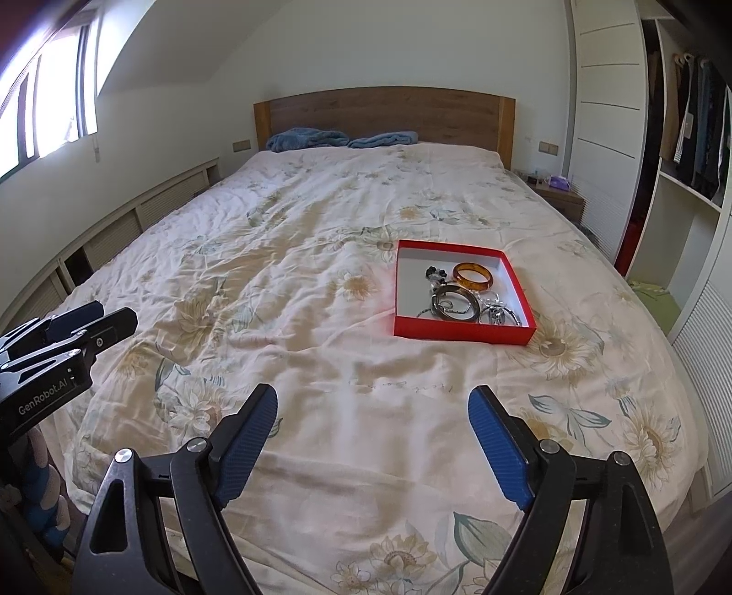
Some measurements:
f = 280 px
- the spot at (x=455, y=207) depth estimate: 30.0 inches.
- range to the spot at (x=298, y=267): 21.1 inches.
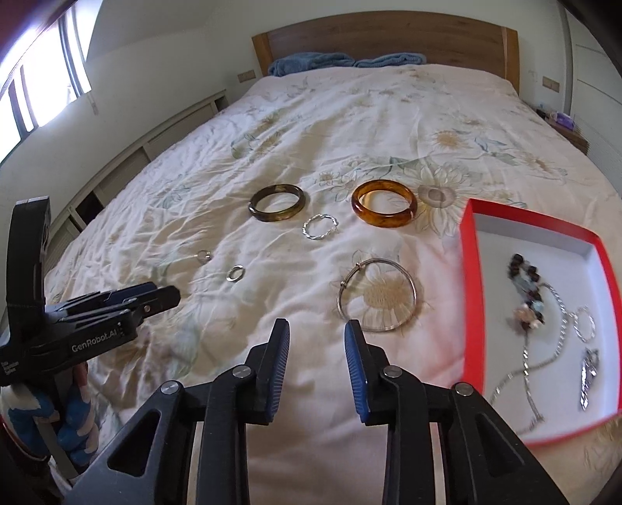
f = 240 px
- the spot at (x=414, y=145) depth estimate: 13.9 inches.
- range to the spot at (x=345, y=431): 5.3 inches.
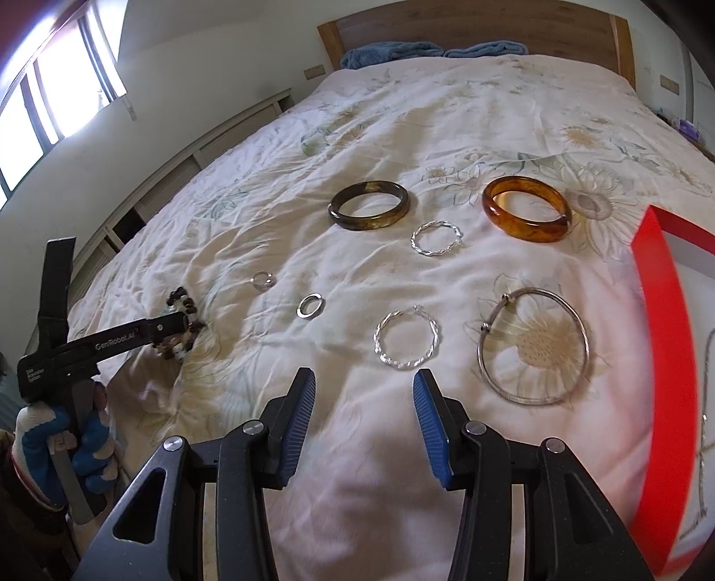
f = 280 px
- the spot at (x=195, y=200) depth estimate: 19.3 inches.
- range to the spot at (x=339, y=245): 8.9 inches.
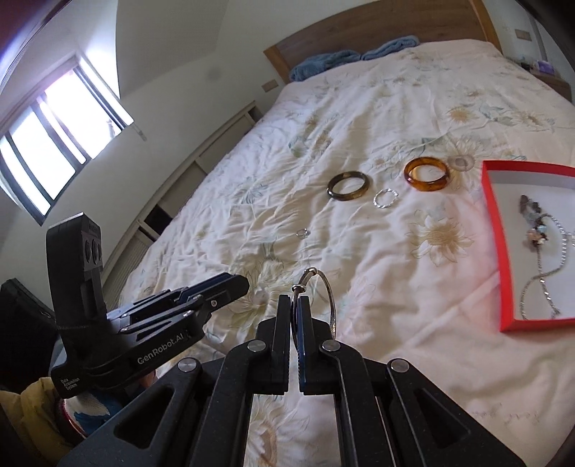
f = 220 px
- the spot at (x=269, y=227) depth estimate: 15.8 inches.
- range to the spot at (x=279, y=99): 51.4 inches.
